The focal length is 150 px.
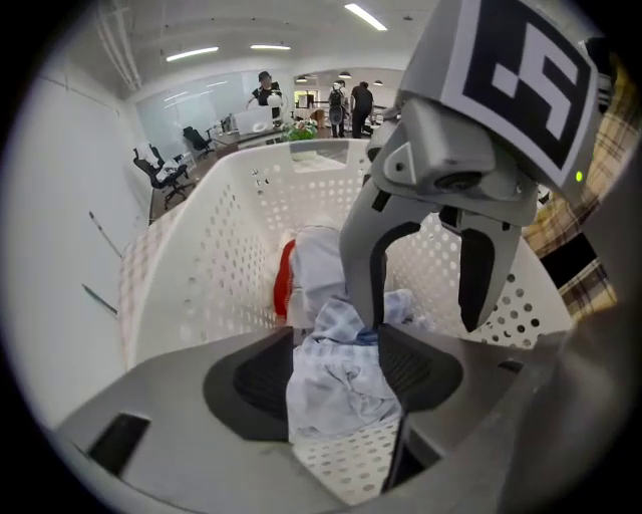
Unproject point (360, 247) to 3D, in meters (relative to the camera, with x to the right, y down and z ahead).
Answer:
(0.021, -0.003, 0.111)

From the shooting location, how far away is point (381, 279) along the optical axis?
0.390ft

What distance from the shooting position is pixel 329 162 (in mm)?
619

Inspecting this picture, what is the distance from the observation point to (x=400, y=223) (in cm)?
9.9

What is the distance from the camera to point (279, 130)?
119.0cm

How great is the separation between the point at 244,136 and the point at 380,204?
1717 millimetres

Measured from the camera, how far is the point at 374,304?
12.4 centimetres

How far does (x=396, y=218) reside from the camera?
0.324ft

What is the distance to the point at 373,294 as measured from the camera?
0.397 feet

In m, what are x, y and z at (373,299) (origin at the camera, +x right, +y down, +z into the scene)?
(0.036, 0.041, 0.123)

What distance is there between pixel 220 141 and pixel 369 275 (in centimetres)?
189.1

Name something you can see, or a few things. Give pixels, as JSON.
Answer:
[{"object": "blue cloth", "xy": [336, 386]}]

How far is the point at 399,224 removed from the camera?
0.100 metres
